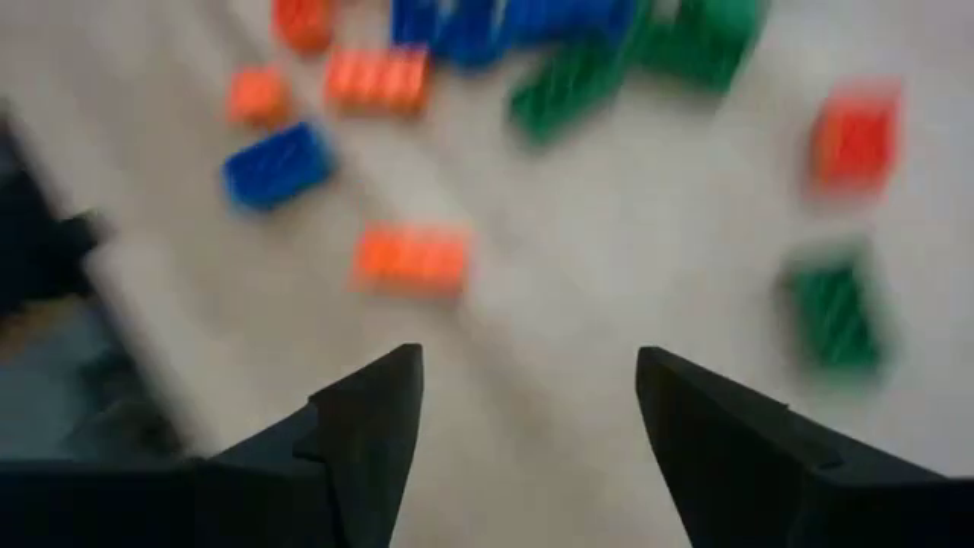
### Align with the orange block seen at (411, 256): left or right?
left

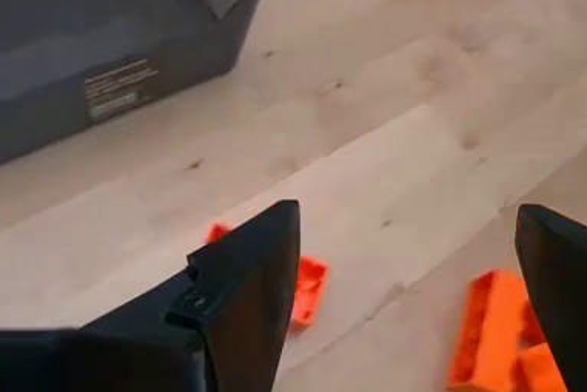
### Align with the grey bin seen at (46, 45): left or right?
left

